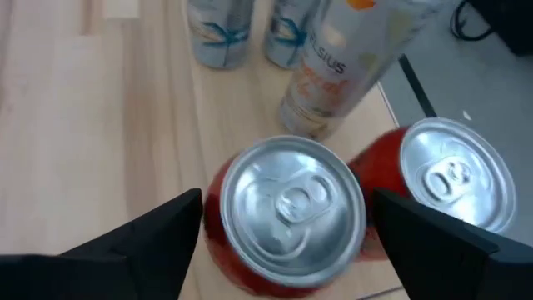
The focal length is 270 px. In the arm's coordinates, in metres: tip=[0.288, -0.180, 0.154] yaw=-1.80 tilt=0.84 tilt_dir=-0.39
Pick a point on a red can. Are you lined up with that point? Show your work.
Red can: at (286, 212)
Where the gripper would land if lowered vertically: (290, 197)
Gap right in the picture: about -0.005 m
Gap up in the picture: about -0.009 m
Picture right, in the arm's axes = (cos(yaw), sin(yaw)) = (cos(-1.80), sin(-1.80)) = (-0.227, -0.974)
Picture up, in the arm's axes = (-sin(yaw), cos(yaw)) = (0.974, -0.227)
Move = gap right * picture right + gap up * picture up = -0.005 * (-0.227, -0.974) + (-0.009) * (0.974, -0.227) = (-0.008, 0.007) m
New position = tip + move = (0.288, -0.180) + (-0.008, 0.007) = (0.280, -0.173) m
Length of the move = sqrt((-0.008)^2 + 0.007^2) = 0.011 m
Lined up (within 0.02 m)? 0.011 < 0.02, so yes
